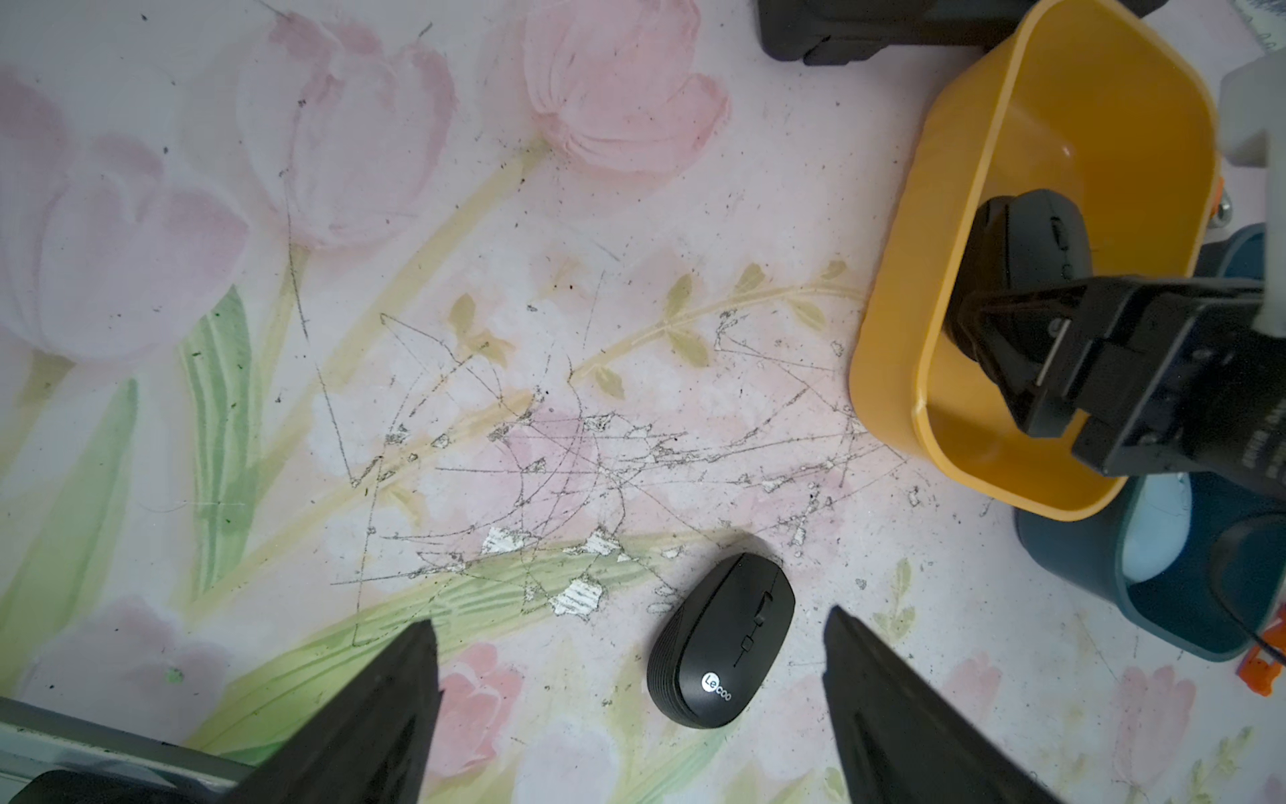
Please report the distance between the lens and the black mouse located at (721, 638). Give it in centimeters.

Its depth is about 23.9 cm.

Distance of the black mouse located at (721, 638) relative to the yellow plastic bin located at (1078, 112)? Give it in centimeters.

I'd say 37.3 cm.

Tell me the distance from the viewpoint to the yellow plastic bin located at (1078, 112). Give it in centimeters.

Roughly 28.3 cm.

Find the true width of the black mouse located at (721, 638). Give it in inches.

That'd be about 2.3 in.

